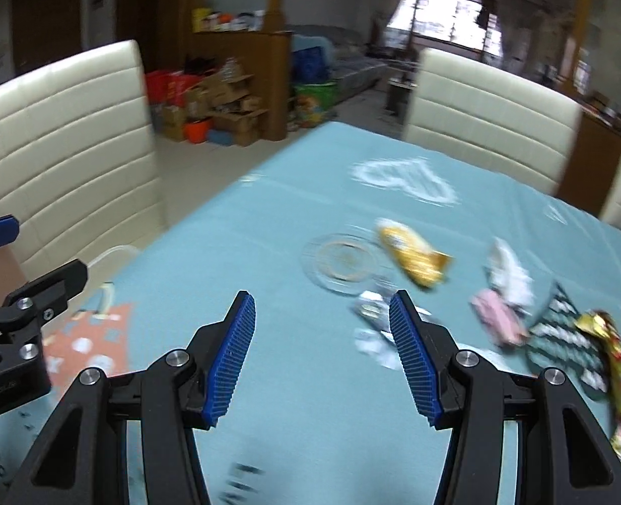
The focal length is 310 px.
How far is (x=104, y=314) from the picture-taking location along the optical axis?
0.770 ft

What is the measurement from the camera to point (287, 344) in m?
0.239

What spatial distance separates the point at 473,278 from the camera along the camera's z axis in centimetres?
30.4

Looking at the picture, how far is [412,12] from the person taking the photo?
4073 millimetres

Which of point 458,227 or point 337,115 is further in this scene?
point 337,115

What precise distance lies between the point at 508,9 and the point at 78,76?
19.497 feet

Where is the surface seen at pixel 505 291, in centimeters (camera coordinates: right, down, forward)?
(18.9, 4.1, 25.8)

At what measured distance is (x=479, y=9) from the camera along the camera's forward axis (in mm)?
3498

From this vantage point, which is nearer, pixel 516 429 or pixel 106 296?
pixel 516 429

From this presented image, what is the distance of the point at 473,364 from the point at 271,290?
222mm

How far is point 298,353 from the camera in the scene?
0.766 ft

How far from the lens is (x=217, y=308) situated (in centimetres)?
25.8

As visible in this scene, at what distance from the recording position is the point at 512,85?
19.30 inches

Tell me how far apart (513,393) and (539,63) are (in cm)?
512.0

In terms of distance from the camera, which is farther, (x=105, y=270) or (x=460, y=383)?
(x=105, y=270)

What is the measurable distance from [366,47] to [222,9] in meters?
3.674

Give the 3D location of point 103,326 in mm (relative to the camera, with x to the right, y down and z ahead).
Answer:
(-182, 69, 225)
